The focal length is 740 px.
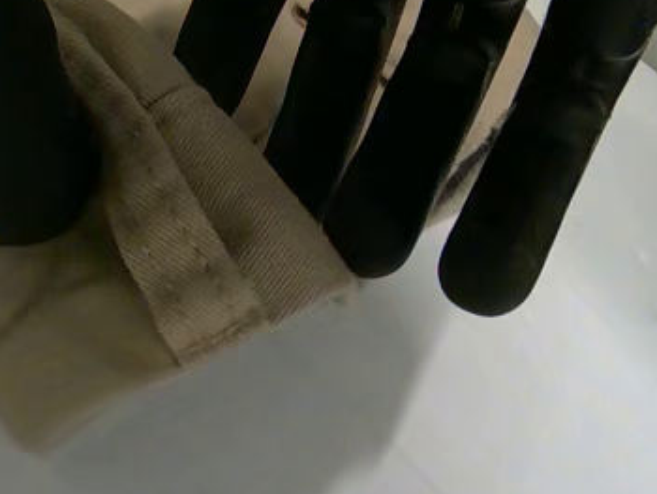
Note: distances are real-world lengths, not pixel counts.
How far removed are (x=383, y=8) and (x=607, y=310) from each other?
142 millimetres

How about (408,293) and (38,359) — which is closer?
(38,359)

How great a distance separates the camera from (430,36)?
12.6cm

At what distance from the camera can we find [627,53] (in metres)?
0.114

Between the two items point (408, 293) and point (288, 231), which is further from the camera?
point (408, 293)

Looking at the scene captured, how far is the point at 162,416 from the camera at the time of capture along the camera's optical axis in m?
0.117

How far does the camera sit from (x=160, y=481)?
0.355 ft

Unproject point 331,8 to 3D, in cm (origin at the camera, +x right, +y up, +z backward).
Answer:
(0.0, 4.2, -13.4)

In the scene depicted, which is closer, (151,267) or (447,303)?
(151,267)

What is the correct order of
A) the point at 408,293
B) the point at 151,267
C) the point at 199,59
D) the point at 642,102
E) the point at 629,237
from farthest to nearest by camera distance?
the point at 642,102 → the point at 629,237 → the point at 408,293 → the point at 199,59 → the point at 151,267

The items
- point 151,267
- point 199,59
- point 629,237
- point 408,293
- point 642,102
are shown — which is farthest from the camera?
point 642,102

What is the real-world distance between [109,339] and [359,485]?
0.054 m

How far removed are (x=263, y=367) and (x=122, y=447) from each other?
3.5 centimetres

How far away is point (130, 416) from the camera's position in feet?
0.371

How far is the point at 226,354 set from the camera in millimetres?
134

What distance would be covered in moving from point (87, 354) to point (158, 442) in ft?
0.063

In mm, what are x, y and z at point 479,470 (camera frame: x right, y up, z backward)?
(31, -46, -151)

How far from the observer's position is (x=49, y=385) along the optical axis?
0.103 metres

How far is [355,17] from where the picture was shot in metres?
0.133

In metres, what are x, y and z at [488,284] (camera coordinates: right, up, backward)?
(0.024, -0.006, -0.116)

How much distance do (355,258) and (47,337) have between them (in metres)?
0.051

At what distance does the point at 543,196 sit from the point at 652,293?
0.570 ft

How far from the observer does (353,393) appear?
0.146 m
